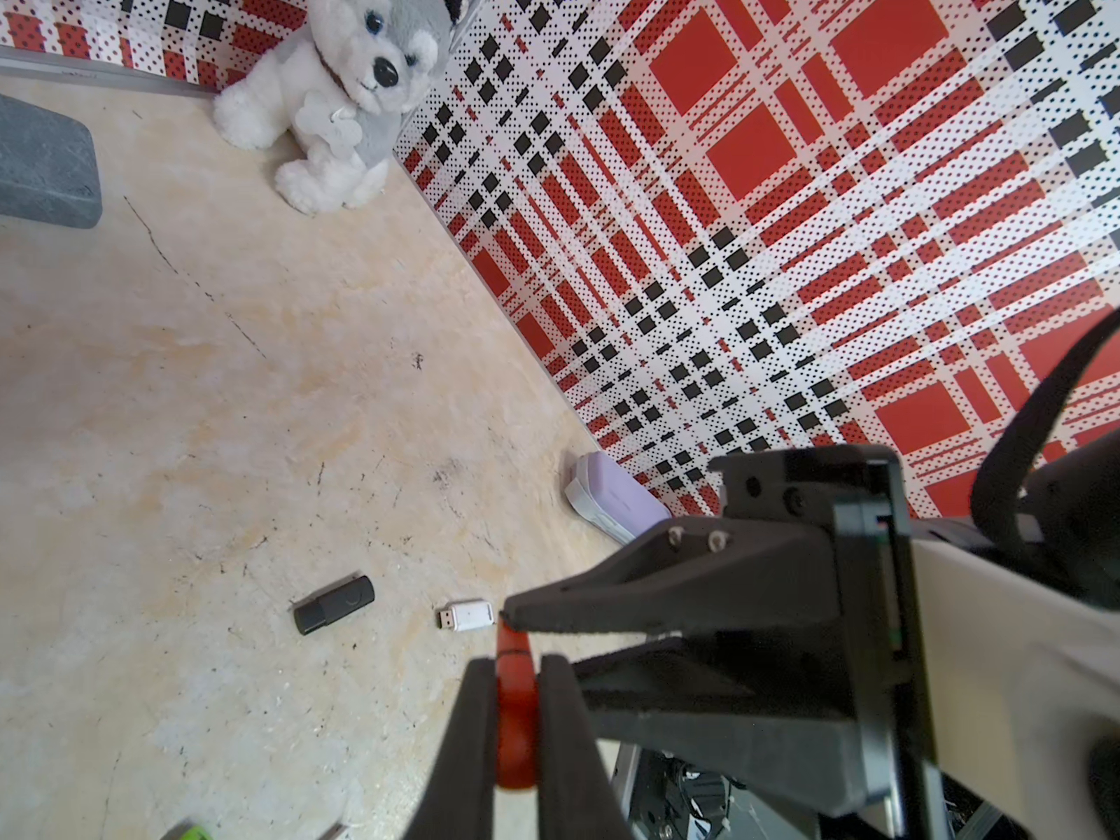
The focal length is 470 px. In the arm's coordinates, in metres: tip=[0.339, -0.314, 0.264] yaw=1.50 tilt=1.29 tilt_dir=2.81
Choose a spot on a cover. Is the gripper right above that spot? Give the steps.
Cover: at (518, 726)
Spot straight below the gripper: (179, 787)
Offset right in the image ≈ -0.007 m, ignoring height (the point only appears right of the landing spot because of the viewpoint)
Offset up in the image ≈ -0.010 m, ignoring height (the point only appears above the landing spot because of the viewpoint)
Image right, in the arm's axes = (cos(yaw), sin(yaw)) = (cos(1.50), sin(1.50)) = (0.071, 0.997)
Image up, in the arm's axes = (-sin(yaw), cos(yaw)) = (-0.997, 0.071)
Move = offset right · image right + offset up · image up = -0.007 · (0.071, 0.997) + (-0.010) · (-0.997, 0.071) = (0.009, -0.008) m
New position = tip + move = (0.339, -0.314) + (0.009, -0.008) = (0.348, -0.322) m
Distance to move = √(0.009² + (-0.008)²) = 0.012 m
Lined up (within 0.02 m)? 0.012 < 0.02, so yes
